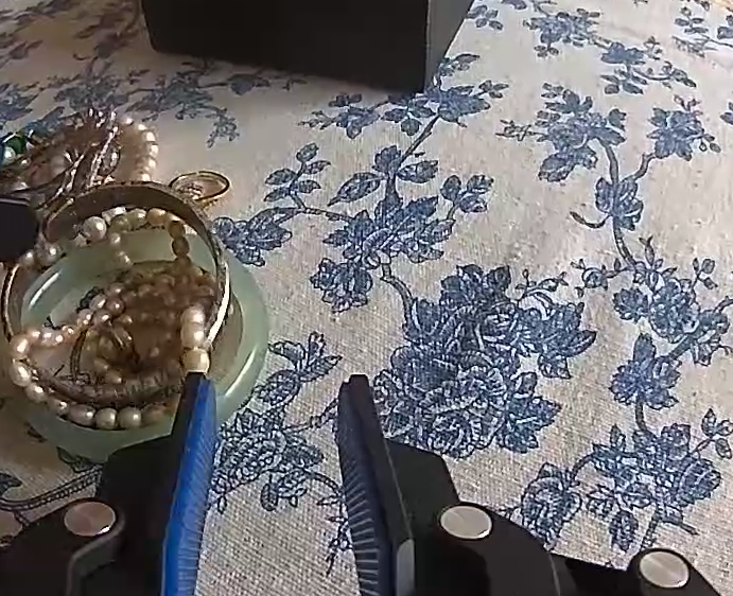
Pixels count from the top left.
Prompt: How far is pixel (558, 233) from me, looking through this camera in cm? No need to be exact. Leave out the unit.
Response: 19

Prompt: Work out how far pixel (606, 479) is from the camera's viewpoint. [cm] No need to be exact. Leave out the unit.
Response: 14

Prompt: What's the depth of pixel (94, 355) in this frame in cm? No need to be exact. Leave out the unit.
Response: 16

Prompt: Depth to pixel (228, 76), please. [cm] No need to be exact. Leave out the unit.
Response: 25

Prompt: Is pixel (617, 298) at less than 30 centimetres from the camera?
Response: Yes

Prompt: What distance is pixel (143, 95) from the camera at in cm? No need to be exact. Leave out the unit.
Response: 24

